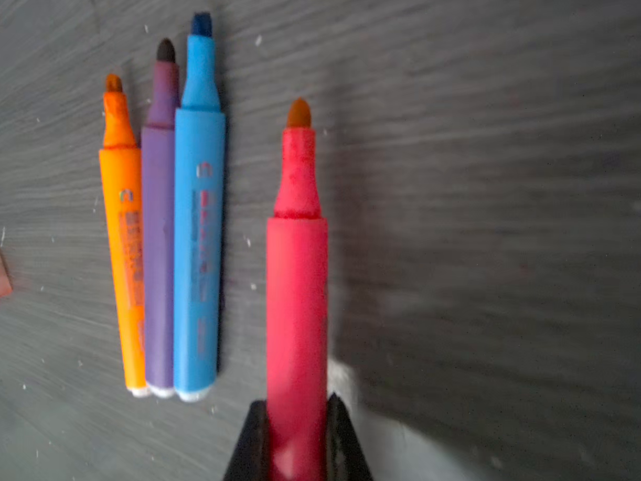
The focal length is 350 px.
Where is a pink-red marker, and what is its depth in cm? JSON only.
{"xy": [298, 227], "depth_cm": 7.8}
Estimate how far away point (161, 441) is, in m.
0.169
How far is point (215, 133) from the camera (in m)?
0.106
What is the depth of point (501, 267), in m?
0.076
